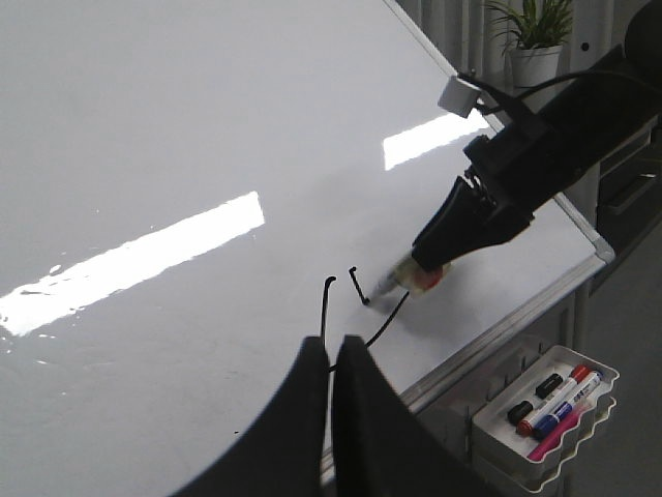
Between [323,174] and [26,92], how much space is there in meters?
0.269

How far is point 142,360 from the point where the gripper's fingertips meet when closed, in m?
0.284

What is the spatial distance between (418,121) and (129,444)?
456mm

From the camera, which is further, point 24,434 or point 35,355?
point 35,355

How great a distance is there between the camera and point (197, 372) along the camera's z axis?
0.369 metres

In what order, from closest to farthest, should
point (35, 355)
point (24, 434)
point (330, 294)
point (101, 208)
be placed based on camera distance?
point (24, 434) < point (35, 355) < point (101, 208) < point (330, 294)

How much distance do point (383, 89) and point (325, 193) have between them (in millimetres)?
192

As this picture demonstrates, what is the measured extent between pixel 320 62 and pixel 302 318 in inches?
12.79

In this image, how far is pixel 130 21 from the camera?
1.709 feet

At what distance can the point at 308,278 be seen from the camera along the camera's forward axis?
0.446m

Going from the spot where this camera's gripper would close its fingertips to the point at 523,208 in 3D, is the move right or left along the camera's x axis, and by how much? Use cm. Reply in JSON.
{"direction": "right", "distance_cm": 13.4}

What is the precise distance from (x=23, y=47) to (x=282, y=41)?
26.4cm

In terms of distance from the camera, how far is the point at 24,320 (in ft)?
1.137

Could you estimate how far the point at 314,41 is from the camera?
62.0 cm

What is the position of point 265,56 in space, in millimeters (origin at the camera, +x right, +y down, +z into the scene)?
(-74, -191, 571)

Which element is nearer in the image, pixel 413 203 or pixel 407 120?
pixel 413 203

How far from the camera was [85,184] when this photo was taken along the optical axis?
0.413 meters

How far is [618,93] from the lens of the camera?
1.110 ft

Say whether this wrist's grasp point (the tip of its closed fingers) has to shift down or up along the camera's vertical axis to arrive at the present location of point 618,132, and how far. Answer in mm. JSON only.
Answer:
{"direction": "up", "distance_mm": 98}

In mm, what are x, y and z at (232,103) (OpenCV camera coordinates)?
(-101, -126, 518)

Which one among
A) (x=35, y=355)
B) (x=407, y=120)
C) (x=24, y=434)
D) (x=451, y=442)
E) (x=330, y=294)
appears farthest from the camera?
(x=407, y=120)

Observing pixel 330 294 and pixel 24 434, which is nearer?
pixel 24 434

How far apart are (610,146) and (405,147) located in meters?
0.254

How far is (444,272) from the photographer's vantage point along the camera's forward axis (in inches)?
16.77

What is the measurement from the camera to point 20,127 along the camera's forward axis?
1.368 ft

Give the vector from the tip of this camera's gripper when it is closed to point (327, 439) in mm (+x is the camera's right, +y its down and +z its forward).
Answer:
(-3, 117, 247)

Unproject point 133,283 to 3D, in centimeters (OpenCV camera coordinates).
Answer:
(-14.9, 4.2, 38.7)
